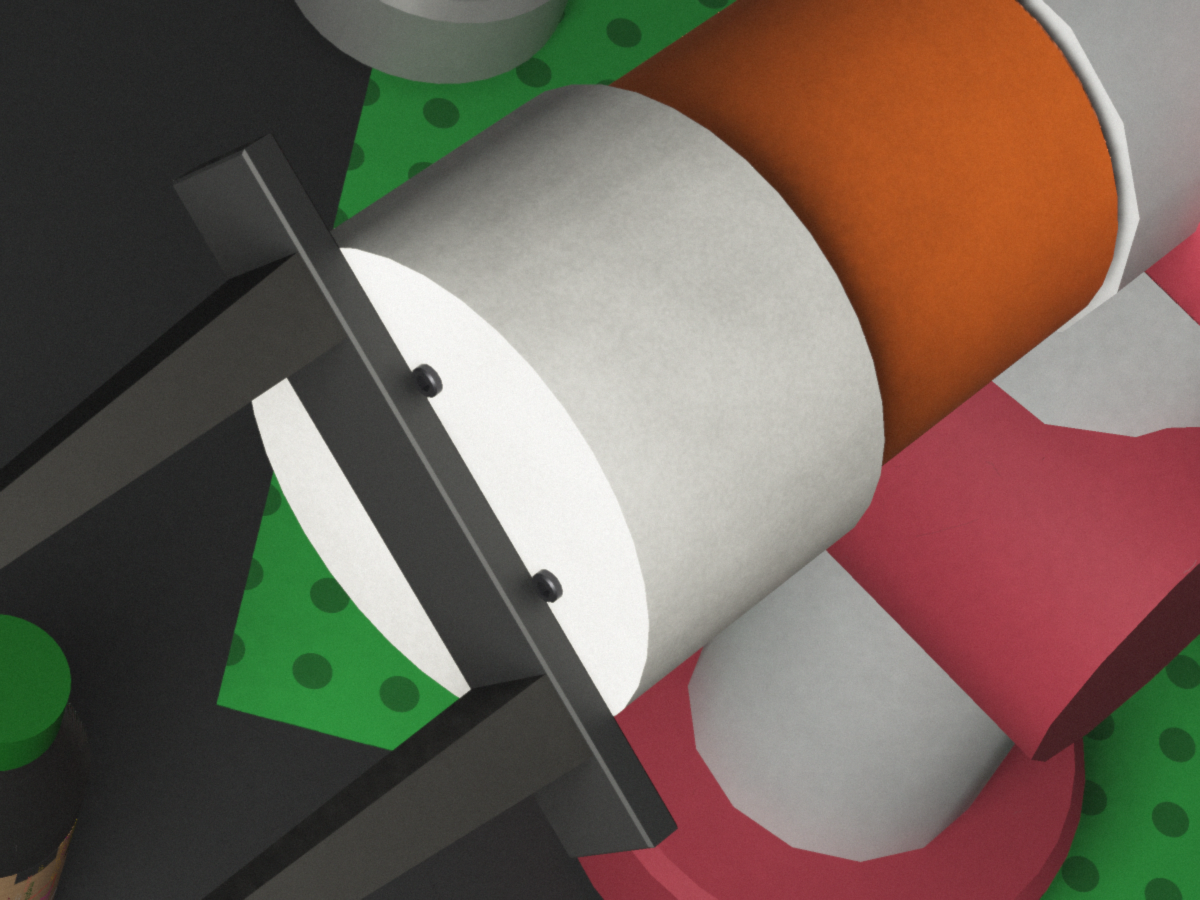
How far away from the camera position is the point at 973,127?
605 millimetres

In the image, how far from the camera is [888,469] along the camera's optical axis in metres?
0.83

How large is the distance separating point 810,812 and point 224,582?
160mm

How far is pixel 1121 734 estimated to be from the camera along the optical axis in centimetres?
103.7

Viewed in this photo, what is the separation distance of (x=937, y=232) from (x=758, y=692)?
0.34 m

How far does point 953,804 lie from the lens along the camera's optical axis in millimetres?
946

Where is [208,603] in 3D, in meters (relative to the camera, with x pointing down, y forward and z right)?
(0.037, 0.993, -0.096)

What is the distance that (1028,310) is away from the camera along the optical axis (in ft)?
2.03

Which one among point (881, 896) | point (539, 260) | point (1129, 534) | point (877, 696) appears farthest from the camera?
point (881, 896)

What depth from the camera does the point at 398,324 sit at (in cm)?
57.0

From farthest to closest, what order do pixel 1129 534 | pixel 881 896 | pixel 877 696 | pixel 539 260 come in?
pixel 881 896 → pixel 877 696 → pixel 1129 534 → pixel 539 260

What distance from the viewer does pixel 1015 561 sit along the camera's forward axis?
81.8 centimetres

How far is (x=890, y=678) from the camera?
2.915 feet

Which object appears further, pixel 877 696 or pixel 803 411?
pixel 877 696

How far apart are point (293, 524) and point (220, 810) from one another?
0.269 ft

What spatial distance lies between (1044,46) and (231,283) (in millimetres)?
131

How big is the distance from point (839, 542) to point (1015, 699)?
5.1 centimetres

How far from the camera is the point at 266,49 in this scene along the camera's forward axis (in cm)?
108.5

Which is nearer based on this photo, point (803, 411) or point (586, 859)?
point (803, 411)

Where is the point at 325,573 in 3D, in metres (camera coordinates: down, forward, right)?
(0.031, 1.005, -0.068)

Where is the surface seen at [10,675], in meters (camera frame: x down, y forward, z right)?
(0.047, 0.839, -0.122)

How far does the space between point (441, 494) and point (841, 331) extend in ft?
0.20
